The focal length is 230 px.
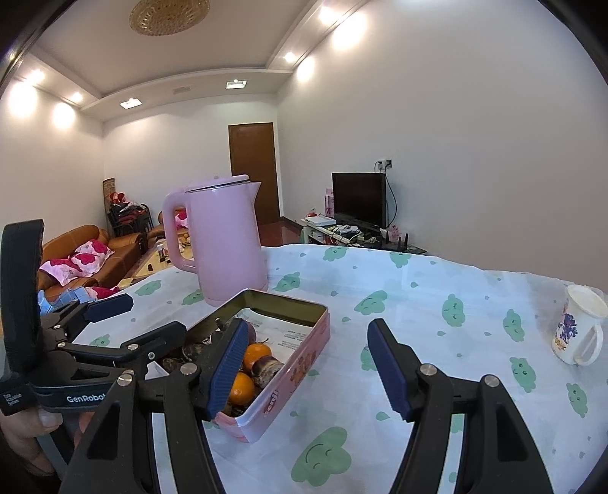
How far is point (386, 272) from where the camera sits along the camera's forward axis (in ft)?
1.367

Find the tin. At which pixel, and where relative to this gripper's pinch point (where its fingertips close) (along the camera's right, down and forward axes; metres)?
[289, 376], offset (-0.019, 0.082, 0.092)

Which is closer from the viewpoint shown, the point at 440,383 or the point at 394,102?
the point at 440,383

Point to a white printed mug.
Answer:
(577, 327)

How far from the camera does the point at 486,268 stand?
1.081m

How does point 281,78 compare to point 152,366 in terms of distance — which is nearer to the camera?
point 152,366

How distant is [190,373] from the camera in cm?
6.8

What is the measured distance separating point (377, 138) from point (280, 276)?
1765mm

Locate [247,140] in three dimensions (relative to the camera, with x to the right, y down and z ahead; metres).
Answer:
(-1.118, -2.302, 3.893)

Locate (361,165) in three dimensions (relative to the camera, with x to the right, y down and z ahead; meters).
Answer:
(0.516, -0.906, 2.028)

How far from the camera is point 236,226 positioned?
38.3 centimetres

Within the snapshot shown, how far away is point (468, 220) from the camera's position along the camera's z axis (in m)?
1.156

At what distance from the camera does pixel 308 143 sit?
2930 mm

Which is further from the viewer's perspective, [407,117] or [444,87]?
[407,117]

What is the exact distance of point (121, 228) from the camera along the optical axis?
2940 mm

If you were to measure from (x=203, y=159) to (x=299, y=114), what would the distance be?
1.937m

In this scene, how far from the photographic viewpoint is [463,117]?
3.150 feet

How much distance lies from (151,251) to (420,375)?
8.274 feet

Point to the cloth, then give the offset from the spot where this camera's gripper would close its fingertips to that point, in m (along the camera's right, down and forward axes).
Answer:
(436, 304), offset (0.221, 0.036, 0.222)

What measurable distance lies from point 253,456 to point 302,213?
11.653 ft
